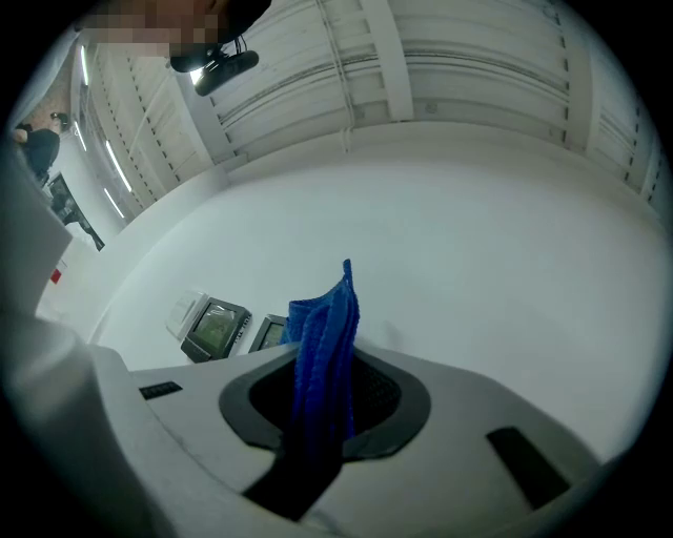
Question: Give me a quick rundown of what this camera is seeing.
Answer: It's a fisheye view with a pale grey gripper body in the foreground and a bunched blue fabric item sticking up from a dark opening in it. Behind that is a plain white surface with a couple of dark-framed devices with screens on the left. A white ceiling with beams and strip lights runs across the top, and part of a person shows at the upper left.

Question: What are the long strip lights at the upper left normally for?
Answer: They're for lighting up the room.

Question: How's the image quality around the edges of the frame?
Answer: Heavy fisheye distortion, with black corners.

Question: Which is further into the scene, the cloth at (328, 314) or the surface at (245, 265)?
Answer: the surface at (245, 265)

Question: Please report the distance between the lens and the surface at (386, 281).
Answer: about 156 millimeters

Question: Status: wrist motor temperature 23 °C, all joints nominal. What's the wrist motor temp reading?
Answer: 23 °C

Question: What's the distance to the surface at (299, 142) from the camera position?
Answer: about 1208 millimeters

